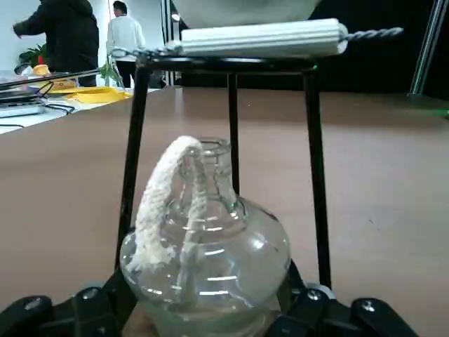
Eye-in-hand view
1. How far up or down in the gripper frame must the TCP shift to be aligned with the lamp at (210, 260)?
up: 1.8 centimetres
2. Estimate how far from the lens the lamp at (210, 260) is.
11.6 centimetres
